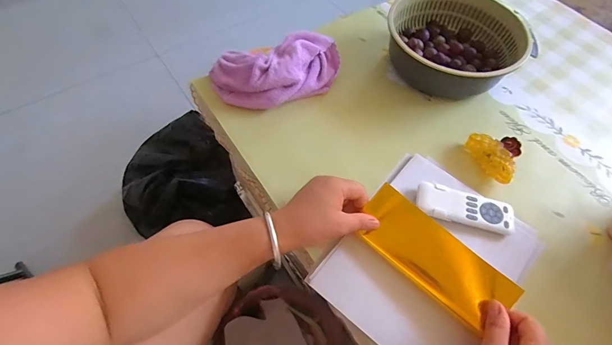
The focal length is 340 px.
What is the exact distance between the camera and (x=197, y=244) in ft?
1.187

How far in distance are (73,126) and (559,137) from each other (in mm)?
1438

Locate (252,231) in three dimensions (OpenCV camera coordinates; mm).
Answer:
(-59, 66, 374)

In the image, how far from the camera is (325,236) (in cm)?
38.2

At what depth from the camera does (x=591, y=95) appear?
582mm

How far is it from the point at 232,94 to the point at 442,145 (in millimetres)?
337

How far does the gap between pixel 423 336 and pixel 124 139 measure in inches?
51.35

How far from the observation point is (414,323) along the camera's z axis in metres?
0.391

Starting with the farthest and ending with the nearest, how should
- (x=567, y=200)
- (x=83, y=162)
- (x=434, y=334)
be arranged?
(x=83, y=162) > (x=567, y=200) > (x=434, y=334)

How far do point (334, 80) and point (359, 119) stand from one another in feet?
0.273

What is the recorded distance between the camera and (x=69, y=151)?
1.267 metres

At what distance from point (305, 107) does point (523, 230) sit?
1.143ft

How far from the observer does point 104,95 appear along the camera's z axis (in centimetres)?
121.1

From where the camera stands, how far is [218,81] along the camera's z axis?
546 mm

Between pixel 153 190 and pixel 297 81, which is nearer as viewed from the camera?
pixel 297 81

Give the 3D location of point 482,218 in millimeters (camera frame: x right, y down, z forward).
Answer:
(228, 60, 437)

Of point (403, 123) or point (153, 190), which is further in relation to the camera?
point (153, 190)

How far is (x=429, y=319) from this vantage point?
387mm

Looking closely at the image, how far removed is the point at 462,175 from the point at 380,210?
0.173 meters

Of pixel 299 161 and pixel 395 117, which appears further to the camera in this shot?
pixel 395 117

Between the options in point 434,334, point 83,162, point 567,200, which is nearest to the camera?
point 434,334

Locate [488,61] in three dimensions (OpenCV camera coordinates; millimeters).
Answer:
(316, -192, 586)

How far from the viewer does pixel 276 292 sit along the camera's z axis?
62.0 cm
